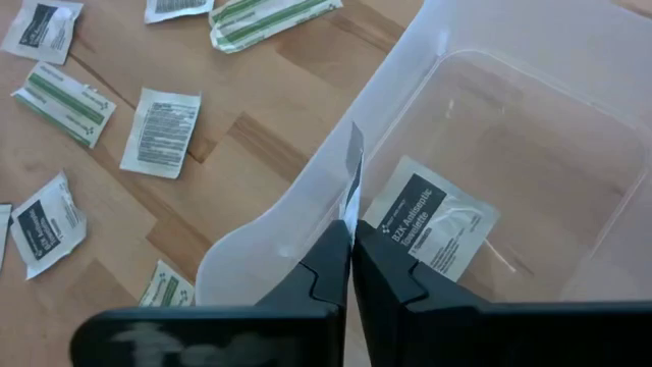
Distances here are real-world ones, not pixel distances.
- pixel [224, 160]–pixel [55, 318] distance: 144 mm
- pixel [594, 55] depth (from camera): 180 mm
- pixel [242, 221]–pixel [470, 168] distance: 132 mm
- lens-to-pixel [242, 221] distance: 196 mm
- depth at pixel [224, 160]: 207 mm
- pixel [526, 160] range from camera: 175 mm
